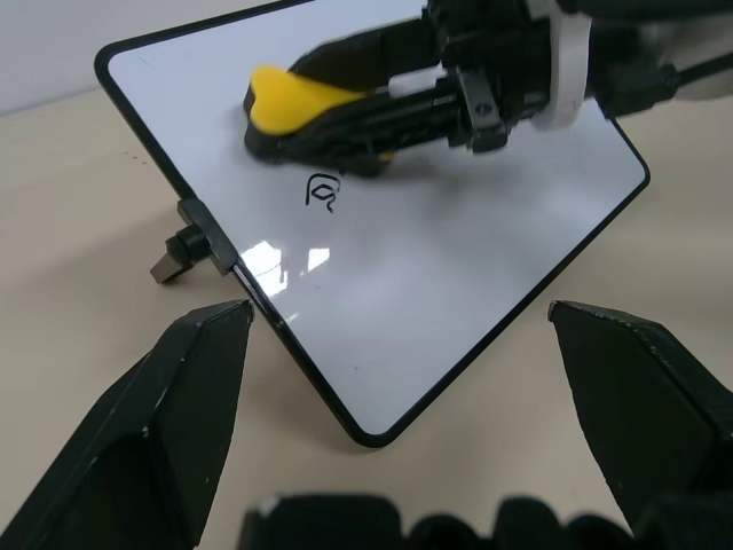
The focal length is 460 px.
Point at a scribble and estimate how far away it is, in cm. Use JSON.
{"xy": [324, 191], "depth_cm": 21.0}
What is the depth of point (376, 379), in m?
0.193
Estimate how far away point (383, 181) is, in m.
0.224
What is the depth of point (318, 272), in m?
0.198
